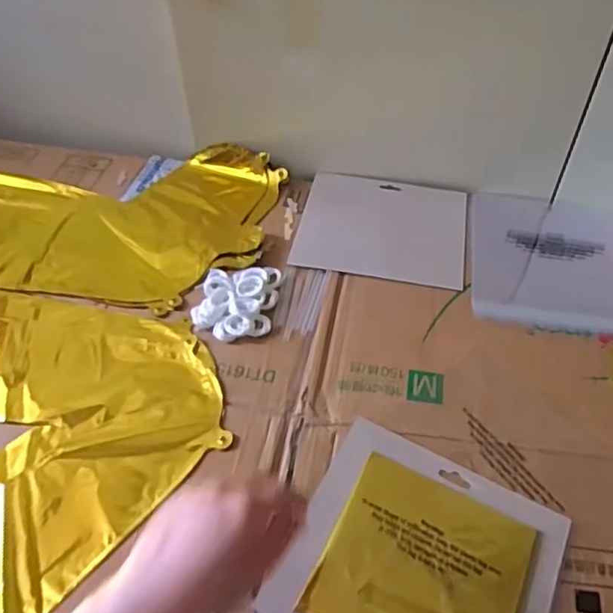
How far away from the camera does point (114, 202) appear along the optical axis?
2.361ft

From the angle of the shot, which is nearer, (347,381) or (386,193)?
(347,381)

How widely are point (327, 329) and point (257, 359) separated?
0.074 meters

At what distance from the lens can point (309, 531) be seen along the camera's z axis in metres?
0.479

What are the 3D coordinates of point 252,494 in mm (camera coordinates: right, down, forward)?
(-28, 109, 375)

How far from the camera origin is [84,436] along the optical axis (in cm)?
54.1

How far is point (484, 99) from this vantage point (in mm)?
670

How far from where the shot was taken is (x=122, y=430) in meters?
0.541

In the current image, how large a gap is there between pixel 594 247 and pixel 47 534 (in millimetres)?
608

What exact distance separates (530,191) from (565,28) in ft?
0.644

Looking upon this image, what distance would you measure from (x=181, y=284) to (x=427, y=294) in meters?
0.257

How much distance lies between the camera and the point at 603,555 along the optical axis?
459 mm

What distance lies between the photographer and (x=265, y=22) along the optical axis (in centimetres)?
64.0

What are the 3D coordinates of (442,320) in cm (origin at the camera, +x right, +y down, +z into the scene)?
(14.4, 1.1, 59.9)

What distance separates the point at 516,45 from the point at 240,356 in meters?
0.465

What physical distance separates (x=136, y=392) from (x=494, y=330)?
1.131 feet

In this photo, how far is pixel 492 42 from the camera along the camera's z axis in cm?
63.7

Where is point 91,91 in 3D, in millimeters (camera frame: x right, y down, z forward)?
(-500, -525, 1451)

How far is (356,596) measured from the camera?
0.448 metres
